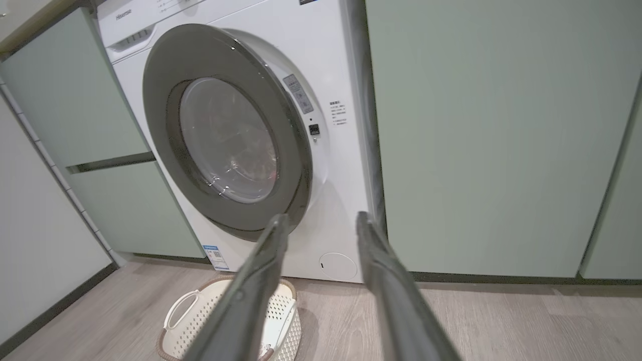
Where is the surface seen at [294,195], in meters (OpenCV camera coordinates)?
(-0.063, 0.034, 0.574)

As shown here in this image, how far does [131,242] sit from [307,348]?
0.888 metres

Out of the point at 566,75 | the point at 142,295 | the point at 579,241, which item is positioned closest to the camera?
the point at 566,75

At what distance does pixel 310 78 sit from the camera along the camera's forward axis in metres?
0.487

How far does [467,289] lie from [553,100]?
1.692 feet

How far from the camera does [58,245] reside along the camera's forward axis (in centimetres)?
95.0

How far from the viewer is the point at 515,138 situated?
0.447 metres

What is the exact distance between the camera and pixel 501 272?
23.05 inches

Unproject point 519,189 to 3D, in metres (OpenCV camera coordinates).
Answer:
(0.401, 0.016, 0.486)

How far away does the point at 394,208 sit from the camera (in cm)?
57.9

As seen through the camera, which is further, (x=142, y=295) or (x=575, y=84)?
(x=142, y=295)

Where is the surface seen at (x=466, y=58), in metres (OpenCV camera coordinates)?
(0.248, -0.212, 0.411)

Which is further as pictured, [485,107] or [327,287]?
[327,287]

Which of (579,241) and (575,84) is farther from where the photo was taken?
(579,241)

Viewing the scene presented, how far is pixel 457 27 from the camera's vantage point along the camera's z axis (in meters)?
0.395

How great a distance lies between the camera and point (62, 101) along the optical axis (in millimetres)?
733

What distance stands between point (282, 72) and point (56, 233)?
1181 millimetres

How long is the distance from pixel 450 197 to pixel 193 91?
25.60 inches

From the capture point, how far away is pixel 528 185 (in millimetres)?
478

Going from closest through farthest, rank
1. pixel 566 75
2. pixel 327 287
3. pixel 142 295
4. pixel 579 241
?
pixel 566 75, pixel 579 241, pixel 327 287, pixel 142 295

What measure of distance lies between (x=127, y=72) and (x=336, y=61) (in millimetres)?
544

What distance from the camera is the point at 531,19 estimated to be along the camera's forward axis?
1.201ft

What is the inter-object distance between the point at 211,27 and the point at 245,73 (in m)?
0.097
